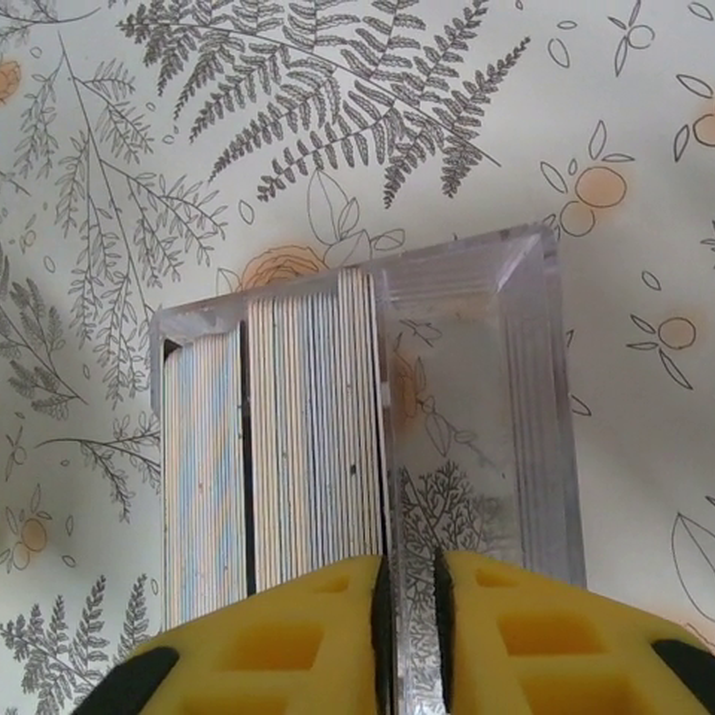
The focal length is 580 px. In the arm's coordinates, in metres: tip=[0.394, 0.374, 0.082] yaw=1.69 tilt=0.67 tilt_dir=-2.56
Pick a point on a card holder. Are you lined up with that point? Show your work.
Card holder: pixel (475, 388)
Going straight down, the gripper lands at: (492, 524)
Gap right in the image ≈ -0.003 m
Gap up in the image ≈ 0.037 m
Image right, in the arm's axes = (cos(yaw), sin(yaw)) = (cos(1.69), sin(1.69)) = (-0.119, 0.993)
Image up, in the arm's axes = (-sin(yaw), cos(yaw)) = (-0.993, -0.119)
Move = gap right · image right + gap up · image up = -0.003 · (-0.119, 0.993) + 0.037 · (-0.993, -0.119) = (-0.036, -0.007) m
Target = tip + move = (0.394, 0.374) + (-0.036, -0.007) = (0.358, 0.367) m
Distance to move = √((-0.036)² + (-0.007)²) = 0.037 m
Lined up (within 0.02 m)? 0.037 ≥ 0.02, so no
